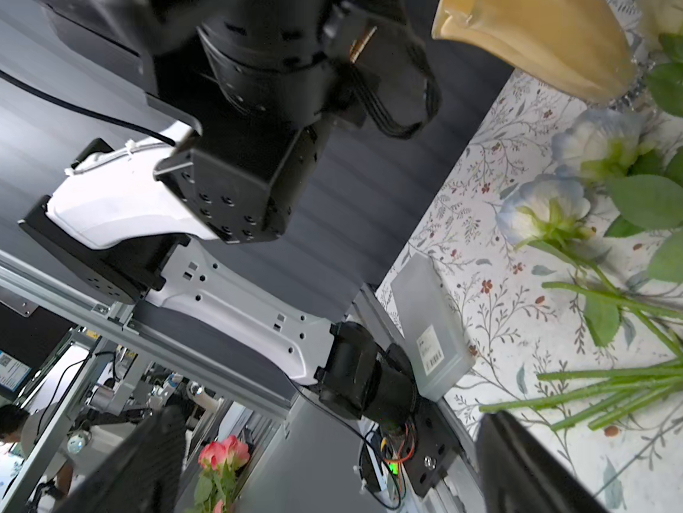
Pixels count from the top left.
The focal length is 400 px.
<question>In which direction and by how much should the end effector translate sideways to align with the yellow ruffled vase at (521, 5)?</question>
<answer>right by 16.4 centimeters</answer>
<question>Looking down the gripper's axis, how far ahead of the tips is the yellow ruffled vase at (521, 5)?</question>
<answer>32.7 centimeters</answer>
<question>wrist view, how much up or down to line the jaws with the yellow ruffled vase at (521, 5)?</question>
<answer>up by 7.7 centimeters</answer>
